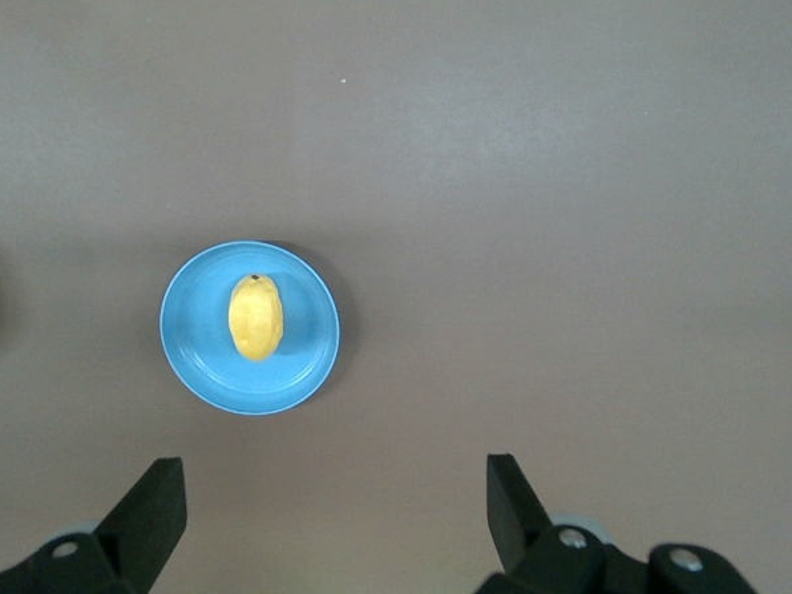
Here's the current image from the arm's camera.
Advance the TCP 100 cm along its approach direction: would it remain short of the plate at pixel (238, 384)? Answer yes or no.

no

How much lateral travel brings the tool tip in line with the plate at pixel (238, 384)?

left 13.5 cm

